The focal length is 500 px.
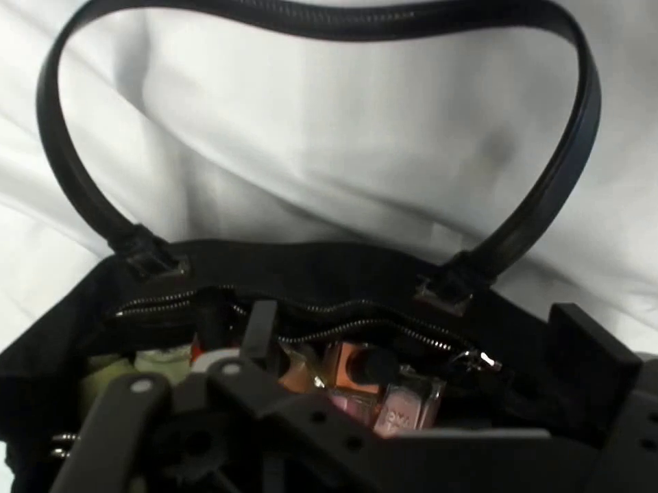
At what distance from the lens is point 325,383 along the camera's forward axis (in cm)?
27.3

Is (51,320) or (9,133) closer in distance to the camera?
(51,320)

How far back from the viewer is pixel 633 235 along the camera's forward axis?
25.5 cm

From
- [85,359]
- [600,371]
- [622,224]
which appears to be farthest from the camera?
[85,359]

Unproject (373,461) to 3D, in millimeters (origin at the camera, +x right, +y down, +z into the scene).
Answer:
(7, 34, 80)

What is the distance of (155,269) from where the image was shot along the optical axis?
8.79 inches

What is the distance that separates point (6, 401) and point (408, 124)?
8.63 inches

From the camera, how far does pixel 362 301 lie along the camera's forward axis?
9.75 inches

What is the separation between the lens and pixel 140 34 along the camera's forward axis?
25.2 centimetres

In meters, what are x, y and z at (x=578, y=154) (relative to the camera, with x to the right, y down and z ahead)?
(0.090, -0.034, 0.185)

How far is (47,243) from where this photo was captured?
32.2 cm

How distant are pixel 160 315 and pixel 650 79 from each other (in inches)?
10.08

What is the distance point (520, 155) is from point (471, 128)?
0.027 metres

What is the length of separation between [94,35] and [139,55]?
0.97 inches

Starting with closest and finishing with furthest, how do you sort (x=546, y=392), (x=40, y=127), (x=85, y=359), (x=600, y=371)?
1. (x=600, y=371)
2. (x=40, y=127)
3. (x=546, y=392)
4. (x=85, y=359)

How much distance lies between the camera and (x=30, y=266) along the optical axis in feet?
1.097

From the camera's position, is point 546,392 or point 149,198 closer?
point 546,392

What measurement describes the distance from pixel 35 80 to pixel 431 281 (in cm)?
23.5

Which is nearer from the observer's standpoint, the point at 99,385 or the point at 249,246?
the point at 249,246

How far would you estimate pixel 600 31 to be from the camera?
218mm

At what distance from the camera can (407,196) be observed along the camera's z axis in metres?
0.266

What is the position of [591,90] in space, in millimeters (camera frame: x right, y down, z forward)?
(95, -56, 184)

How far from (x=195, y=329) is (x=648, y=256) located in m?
0.235
